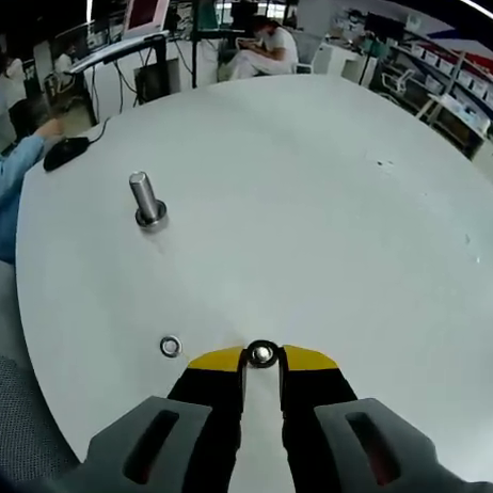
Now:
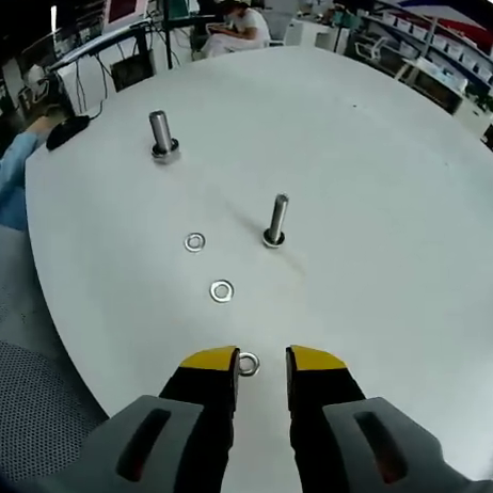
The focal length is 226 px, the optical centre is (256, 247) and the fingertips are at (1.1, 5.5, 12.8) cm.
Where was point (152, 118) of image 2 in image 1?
[132, 184]
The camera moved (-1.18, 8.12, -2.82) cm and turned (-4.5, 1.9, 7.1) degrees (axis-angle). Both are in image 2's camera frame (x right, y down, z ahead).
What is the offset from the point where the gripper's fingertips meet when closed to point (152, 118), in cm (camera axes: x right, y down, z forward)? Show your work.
Same point in image 1: (132, 184)
Lens distortion: too large to triangulate
Depth ≈ 19.4 cm
Right of the camera ≈ -11.2 cm
Down from the camera ≈ -13.8 cm
Offset = (right, down, depth) − fingertips = (-11.2, -13.8, 19.4) − (1.1, 5.5, 12.8) = (-12.3, -19.3, 6.6) cm
Is that point where the fingertips would close? no
